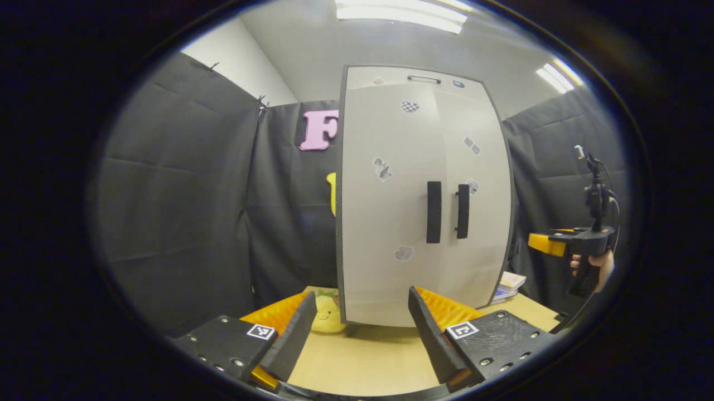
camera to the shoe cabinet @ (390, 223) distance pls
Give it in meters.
0.426 m
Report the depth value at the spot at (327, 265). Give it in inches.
40.6 in
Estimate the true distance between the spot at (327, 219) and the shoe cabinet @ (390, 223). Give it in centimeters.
64.8 cm
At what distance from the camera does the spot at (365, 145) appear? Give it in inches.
17.2 in
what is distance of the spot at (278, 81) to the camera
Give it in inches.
68.3 in
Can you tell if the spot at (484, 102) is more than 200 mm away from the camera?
Yep
